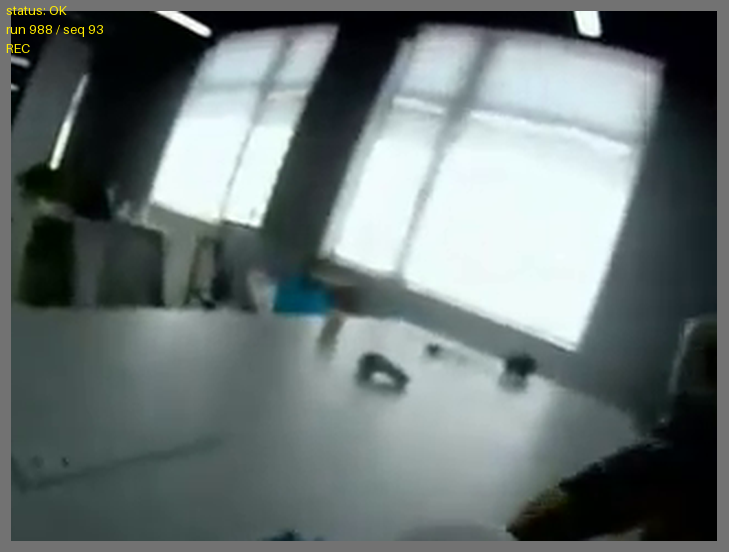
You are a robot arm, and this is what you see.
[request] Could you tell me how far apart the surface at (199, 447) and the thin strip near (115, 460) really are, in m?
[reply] 0.12 m
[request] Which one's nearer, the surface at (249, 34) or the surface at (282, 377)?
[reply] the surface at (282, 377)
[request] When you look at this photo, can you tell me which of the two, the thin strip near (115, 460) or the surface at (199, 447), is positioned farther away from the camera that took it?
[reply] the surface at (199, 447)
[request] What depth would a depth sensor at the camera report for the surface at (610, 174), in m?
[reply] 2.35 m
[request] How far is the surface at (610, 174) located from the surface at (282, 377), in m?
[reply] 2.25 m
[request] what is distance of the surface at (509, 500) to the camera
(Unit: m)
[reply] 0.62 m
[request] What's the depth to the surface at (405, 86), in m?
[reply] 3.03 m
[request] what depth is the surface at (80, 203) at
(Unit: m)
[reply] 2.96 m
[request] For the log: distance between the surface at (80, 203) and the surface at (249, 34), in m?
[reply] 2.09 m
